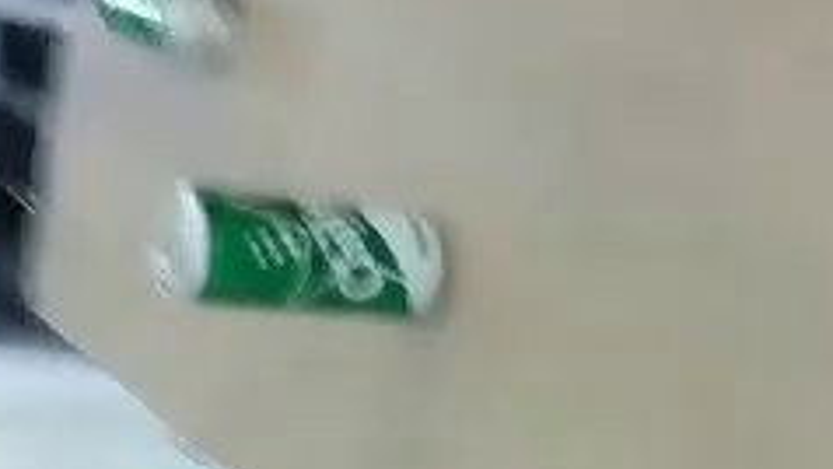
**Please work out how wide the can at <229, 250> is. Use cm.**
4.7

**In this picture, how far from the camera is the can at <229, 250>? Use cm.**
54.2

